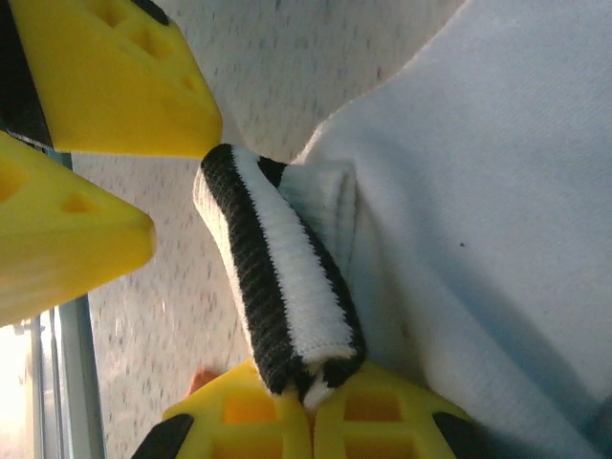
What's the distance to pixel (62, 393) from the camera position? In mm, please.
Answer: 230 mm
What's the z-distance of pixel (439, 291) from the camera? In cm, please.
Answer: 7.6 cm
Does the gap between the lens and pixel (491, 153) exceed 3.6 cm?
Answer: Yes
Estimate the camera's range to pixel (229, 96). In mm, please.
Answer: 156 mm
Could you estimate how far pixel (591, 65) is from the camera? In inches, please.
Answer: 2.9 in
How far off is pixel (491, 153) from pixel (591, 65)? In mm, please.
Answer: 24 mm
